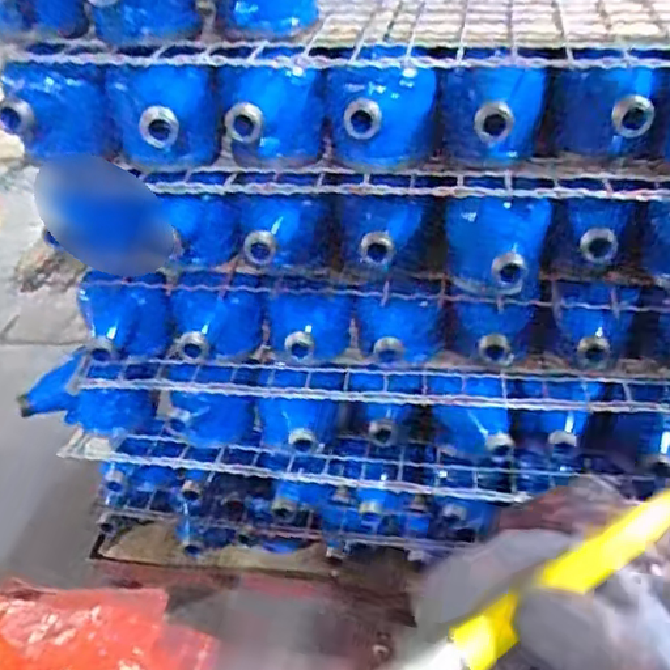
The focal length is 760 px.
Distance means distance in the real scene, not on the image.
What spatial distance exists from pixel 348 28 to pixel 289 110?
0.073m

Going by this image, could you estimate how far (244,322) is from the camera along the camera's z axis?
707mm

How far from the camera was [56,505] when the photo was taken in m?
1.227

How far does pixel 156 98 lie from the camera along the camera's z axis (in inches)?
23.05

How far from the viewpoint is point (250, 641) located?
88.7 cm

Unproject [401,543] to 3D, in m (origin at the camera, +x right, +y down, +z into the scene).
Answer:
(0.069, 0.218, 0.778)

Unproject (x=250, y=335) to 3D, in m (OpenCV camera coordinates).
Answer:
(-0.078, 0.002, 0.713)

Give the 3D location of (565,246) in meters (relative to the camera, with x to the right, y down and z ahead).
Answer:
(0.192, -0.073, 0.635)

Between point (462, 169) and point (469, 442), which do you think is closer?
point (462, 169)

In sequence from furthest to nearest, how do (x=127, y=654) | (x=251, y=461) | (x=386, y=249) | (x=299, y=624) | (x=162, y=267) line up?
(x=299, y=624)
(x=251, y=461)
(x=162, y=267)
(x=386, y=249)
(x=127, y=654)

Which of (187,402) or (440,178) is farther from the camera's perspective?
(187,402)

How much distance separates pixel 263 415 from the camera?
2.511 feet

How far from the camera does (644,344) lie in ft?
2.245

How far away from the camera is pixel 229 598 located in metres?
0.878

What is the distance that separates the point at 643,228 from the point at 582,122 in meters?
0.103

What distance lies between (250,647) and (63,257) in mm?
501

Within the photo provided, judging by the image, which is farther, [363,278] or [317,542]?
[317,542]

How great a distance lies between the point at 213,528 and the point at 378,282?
337mm

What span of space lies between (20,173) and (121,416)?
0.253 meters

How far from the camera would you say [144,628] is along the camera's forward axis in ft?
1.863

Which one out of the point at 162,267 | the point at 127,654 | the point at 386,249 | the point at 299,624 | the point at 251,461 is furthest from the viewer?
the point at 299,624

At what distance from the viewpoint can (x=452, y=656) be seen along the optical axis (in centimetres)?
22.6

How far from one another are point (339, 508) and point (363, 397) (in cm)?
18.9
